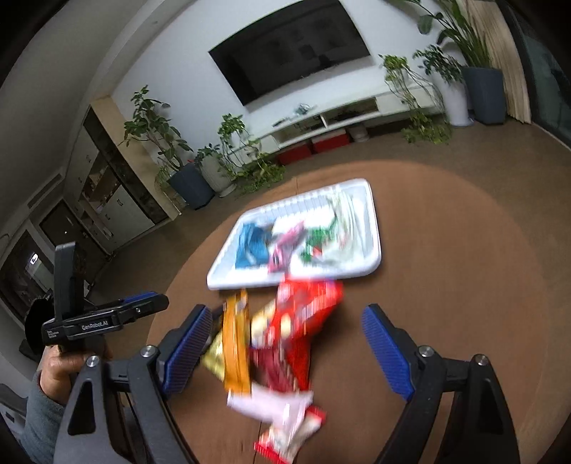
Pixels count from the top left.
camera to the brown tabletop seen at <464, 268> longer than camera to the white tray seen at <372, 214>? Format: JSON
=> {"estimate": false}
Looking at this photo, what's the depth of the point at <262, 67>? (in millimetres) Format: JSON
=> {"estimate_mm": 1691}
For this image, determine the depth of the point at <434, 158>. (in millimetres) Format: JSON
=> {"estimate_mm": 1185}
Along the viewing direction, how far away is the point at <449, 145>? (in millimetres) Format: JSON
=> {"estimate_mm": 1196}
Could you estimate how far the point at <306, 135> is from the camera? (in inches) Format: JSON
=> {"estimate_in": 77.8}
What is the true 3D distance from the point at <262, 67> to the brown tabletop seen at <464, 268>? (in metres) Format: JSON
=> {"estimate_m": 2.488}
